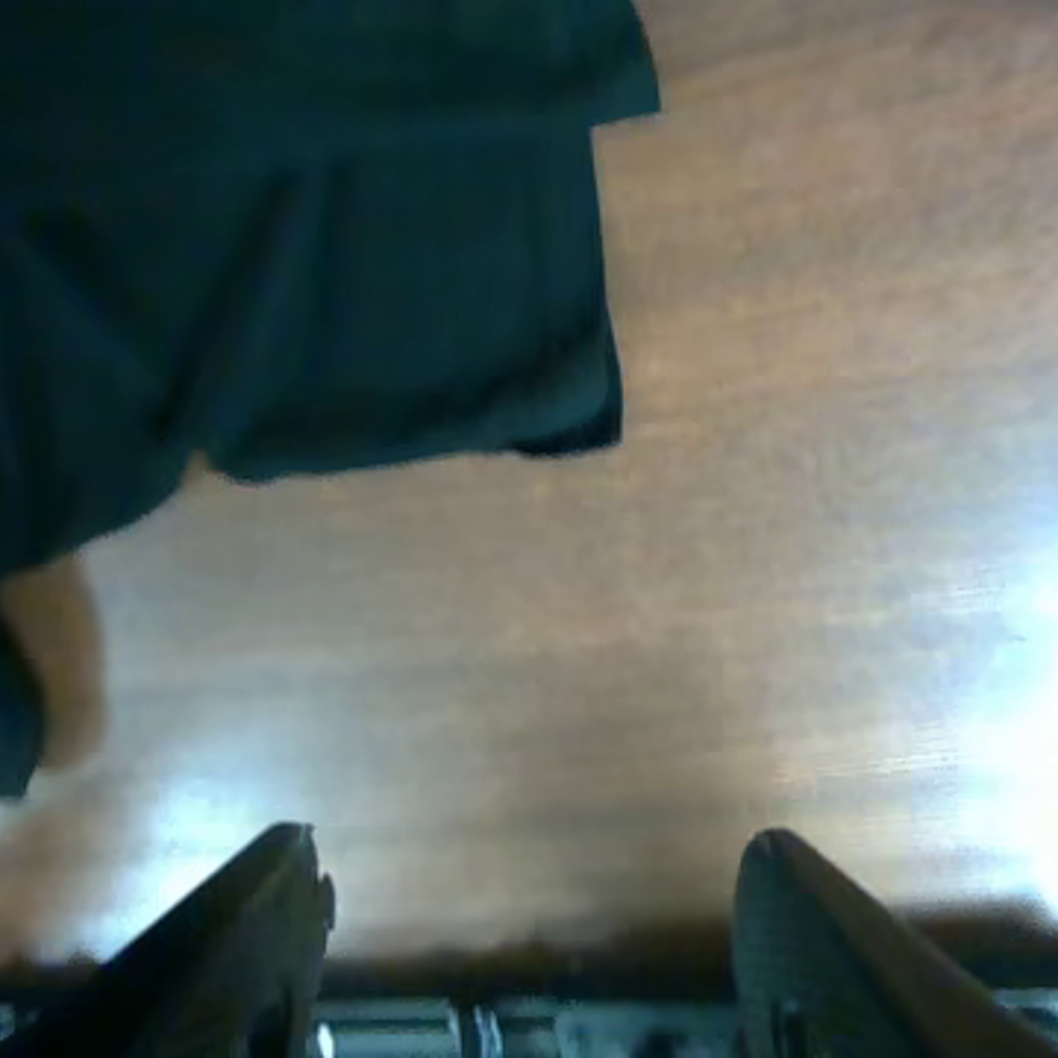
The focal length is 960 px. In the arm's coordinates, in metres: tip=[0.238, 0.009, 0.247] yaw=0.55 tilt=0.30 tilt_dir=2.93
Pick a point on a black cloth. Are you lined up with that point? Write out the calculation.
Black cloth: at (36, 245)
Where the gripper would land: (688, 469)
Offset right in the image: about -0.250 m
Offset up in the image: about 0.078 m
Image right, in the arm's axes = (cos(yaw), sin(yaw)) = (cos(0.55), sin(0.55)) = (0.853, 0.523)
Image up, in the arm's axes = (-sin(yaw), cos(yaw)) = (-0.523, 0.853)
Move = offset right * image right + offset up * image up = -0.250 * (0.853, 0.523) + 0.078 * (-0.523, 0.853) = (-0.254, -0.064) m
Goal = tip + move = (0.238, 0.009) + (-0.254, -0.064) = (-0.016, -0.055) m
Distance to move = sqrt((-0.254)^2 + (-0.064)^2) = 0.262 m
Lined up (within 0.02 m)? 0.262 >= 0.02, so no
